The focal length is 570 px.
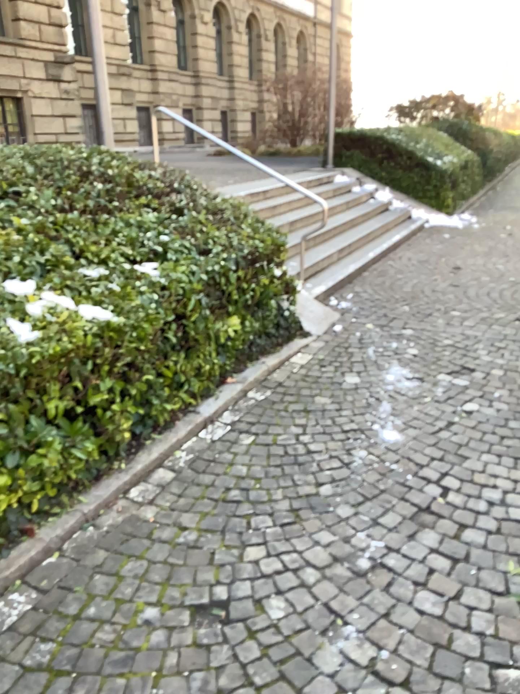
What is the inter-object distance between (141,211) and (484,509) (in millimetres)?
2771

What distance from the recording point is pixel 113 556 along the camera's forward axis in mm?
2336

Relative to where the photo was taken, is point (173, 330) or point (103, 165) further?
point (103, 165)

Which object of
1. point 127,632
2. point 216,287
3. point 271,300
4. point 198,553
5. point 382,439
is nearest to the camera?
point 127,632

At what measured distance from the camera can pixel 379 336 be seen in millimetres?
4824

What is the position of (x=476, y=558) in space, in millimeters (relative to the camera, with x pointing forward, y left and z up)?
(2293, -875, -880)

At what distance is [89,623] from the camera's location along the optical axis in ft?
6.57

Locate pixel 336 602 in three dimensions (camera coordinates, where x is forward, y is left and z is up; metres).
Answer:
(2.07, -0.28, -0.95)

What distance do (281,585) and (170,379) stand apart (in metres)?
1.42

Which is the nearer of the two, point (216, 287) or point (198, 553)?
point (198, 553)

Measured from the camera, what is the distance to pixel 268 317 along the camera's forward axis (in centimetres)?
433

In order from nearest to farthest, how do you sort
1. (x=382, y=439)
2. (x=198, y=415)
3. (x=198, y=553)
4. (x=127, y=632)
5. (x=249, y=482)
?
1. (x=127, y=632)
2. (x=198, y=553)
3. (x=249, y=482)
4. (x=382, y=439)
5. (x=198, y=415)

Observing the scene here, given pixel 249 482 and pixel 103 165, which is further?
pixel 103 165

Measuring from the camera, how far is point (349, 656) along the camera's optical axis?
185cm

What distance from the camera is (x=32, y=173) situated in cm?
373

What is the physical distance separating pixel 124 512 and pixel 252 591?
76 cm

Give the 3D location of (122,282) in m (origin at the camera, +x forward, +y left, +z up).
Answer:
(3.10, 0.74, 0.31)

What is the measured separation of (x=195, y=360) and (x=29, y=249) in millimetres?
1117

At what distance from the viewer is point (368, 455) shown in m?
3.05

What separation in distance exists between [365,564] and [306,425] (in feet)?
3.92

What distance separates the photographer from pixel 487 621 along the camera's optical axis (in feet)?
6.53

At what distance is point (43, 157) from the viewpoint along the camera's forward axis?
13.4 feet

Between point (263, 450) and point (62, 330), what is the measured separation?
1.24m
